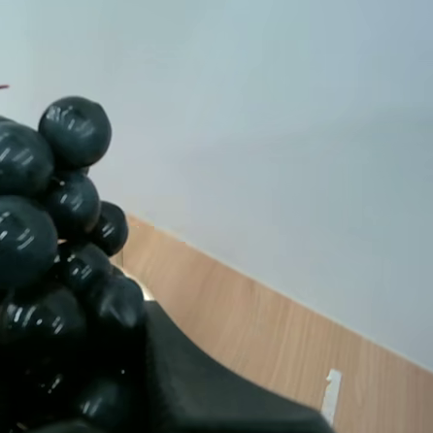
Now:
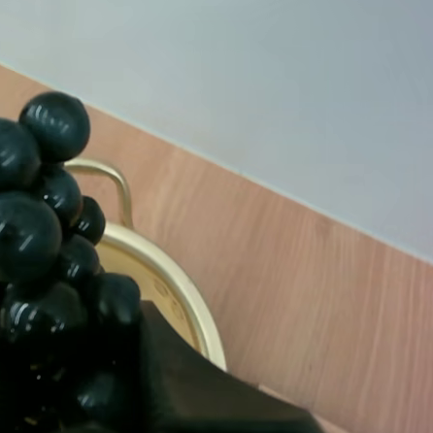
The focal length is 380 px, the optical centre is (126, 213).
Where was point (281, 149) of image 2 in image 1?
[214, 230]
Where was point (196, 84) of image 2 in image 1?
[164, 190]
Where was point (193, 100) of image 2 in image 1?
[163, 198]
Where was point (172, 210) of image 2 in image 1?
[148, 268]
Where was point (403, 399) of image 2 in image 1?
[293, 398]
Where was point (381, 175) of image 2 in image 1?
[270, 248]
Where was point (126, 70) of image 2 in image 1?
[123, 178]
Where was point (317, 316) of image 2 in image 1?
[241, 342]
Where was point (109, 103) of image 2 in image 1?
[111, 197]
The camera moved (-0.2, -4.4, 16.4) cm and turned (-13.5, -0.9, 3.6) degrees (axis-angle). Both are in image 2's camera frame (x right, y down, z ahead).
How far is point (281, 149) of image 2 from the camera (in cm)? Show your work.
In image 1: (214, 230)
Lens distortion: small
Corrected for the turn = (214, 230) rotated by (13.5, 0.9, -3.6) degrees = (220, 134)
Parallax in x = 220 − 281 = -61 px
Pixels from centre = 220 − 126 = 94 px
Depth = (focal length × move right − pixels from centre × move ahead) / parallax = (380 × (-0.2) − 94 × 16.4) / (-61) = (-76 − 1541.6) / (-61) = -1617.6 / (-61) = 26.5 cm
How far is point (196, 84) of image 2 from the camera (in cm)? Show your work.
In image 1: (164, 190)
Lens distortion: small
Corrected for the turn = (164, 190) rotated by (13.5, 0.9, -3.6) degrees = (167, 94)
Parallax in x = 167 − 196 = -29 px
Pixels from centre = 167 − 126 = 41 px
Depth = (focal length × move right − pixels from centre × move ahead) / parallax = (380 × (-0.2) − 41 × 16.4) / (-29) = (-76 − 672.4) / (-29) = -748.4 / (-29) = 25.8 cm
